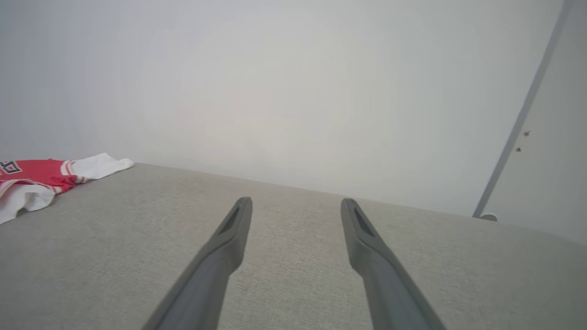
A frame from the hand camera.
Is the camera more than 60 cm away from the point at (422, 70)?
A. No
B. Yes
A
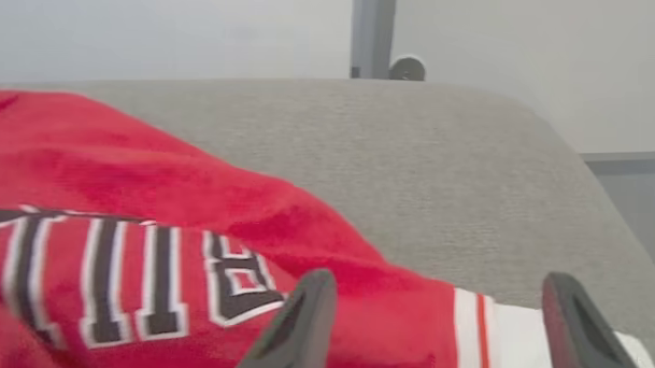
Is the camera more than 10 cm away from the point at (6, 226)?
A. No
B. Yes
B
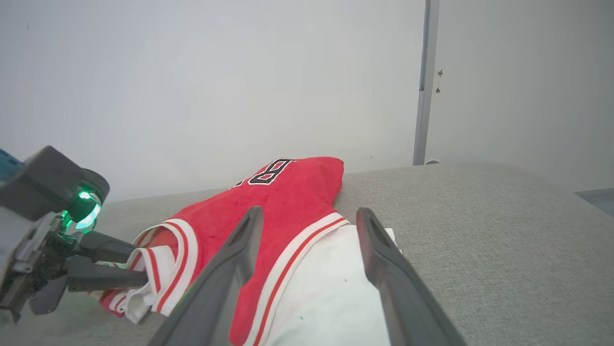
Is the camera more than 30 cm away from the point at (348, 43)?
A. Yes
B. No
A
